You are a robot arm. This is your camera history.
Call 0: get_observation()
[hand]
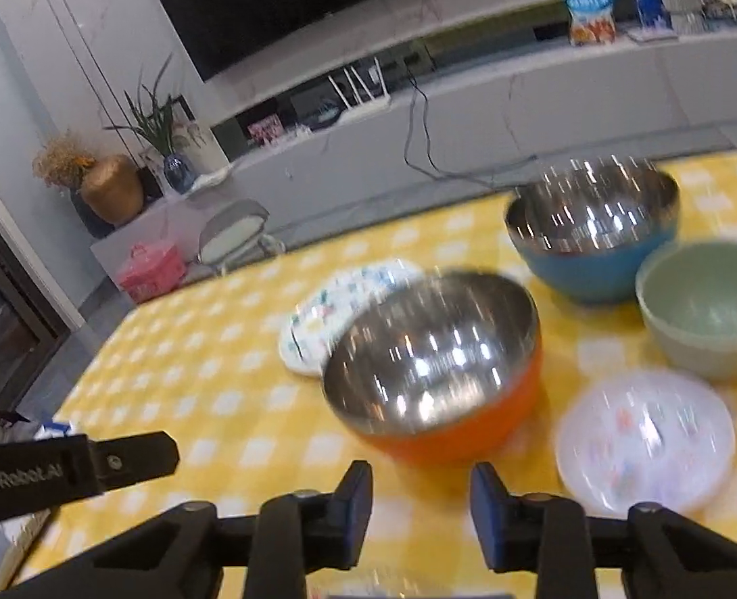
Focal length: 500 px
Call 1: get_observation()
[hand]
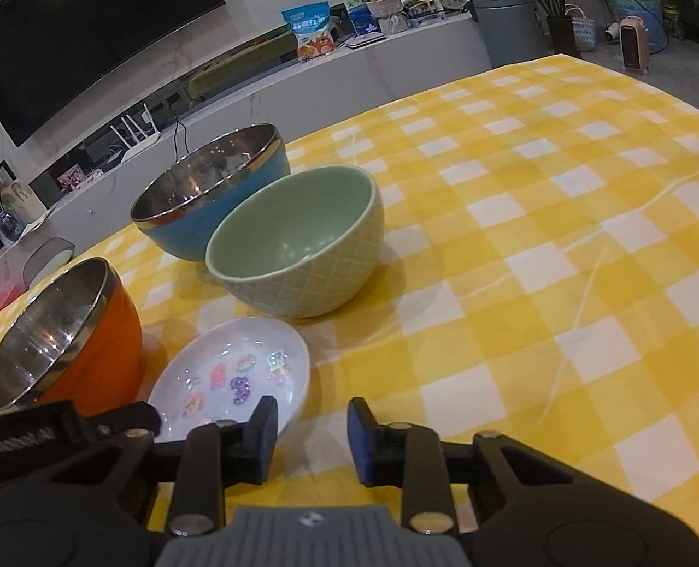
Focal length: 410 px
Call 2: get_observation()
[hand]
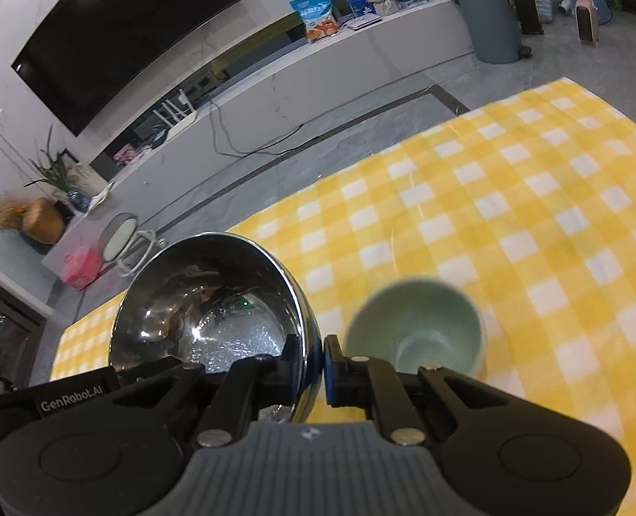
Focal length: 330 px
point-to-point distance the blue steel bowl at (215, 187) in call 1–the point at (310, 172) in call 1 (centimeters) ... 5.7
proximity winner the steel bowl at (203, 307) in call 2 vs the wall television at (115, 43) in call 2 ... steel bowl
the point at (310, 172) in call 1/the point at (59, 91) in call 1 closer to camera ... point at (310, 172) in call 1
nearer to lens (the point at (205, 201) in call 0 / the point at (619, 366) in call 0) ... point at (619, 366) in call 0
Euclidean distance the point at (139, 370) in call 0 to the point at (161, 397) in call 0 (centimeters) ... 10.5
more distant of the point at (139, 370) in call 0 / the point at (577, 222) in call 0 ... point at (139, 370) in call 0
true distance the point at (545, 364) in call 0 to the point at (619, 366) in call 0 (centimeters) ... 4.9
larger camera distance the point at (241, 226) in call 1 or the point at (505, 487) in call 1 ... point at (241, 226) in call 1
